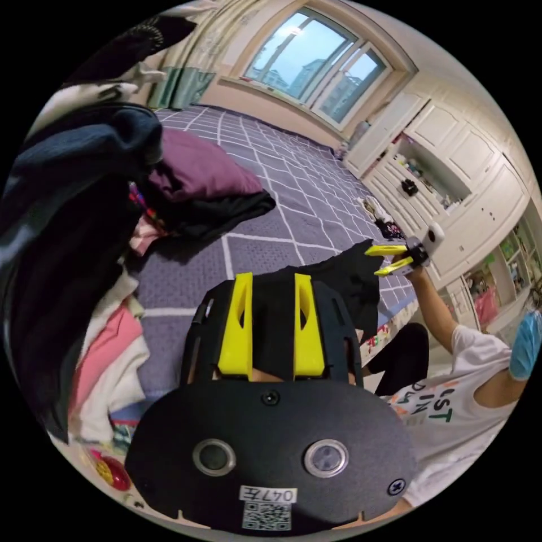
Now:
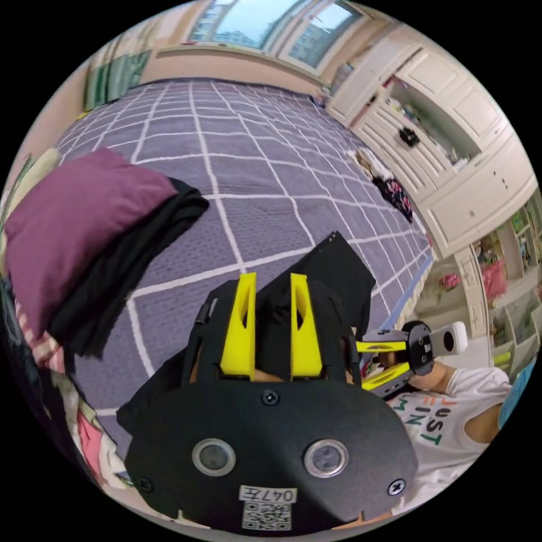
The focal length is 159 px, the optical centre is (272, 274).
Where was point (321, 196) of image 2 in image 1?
[337, 223]
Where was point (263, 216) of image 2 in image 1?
[304, 223]
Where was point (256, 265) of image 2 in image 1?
[302, 245]
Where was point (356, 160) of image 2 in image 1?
[363, 206]
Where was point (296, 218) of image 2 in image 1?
[322, 231]
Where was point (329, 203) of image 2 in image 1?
[342, 228]
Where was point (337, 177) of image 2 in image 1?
[348, 215]
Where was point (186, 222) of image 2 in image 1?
[263, 210]
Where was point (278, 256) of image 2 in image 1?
[314, 246]
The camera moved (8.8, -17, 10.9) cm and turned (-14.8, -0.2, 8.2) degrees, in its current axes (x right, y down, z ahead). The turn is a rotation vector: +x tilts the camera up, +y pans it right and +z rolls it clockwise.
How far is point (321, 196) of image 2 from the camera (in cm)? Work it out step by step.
In image 1: (337, 223)
Lens distortion: too large to triangulate
Depth ≈ 43.2 cm
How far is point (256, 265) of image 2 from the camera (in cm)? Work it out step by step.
In image 1: (302, 245)
Lens distortion: small
With the camera's turn undone = (302, 245) rotated by (14.8, 0.2, -8.2) degrees = (297, 195)
Parallax in y = 195 − 265 = -70 px
Pixels from centre = 195 − 274 = -79 px
Depth = (focal length × move down − pixels from centre × move ahead) / parallax = (159 × (-17) − (-79) × 10.9) / (-70) = (-2703 − (-861.1)) / (-70) = -1841.9 / (-70) = 26.3 cm
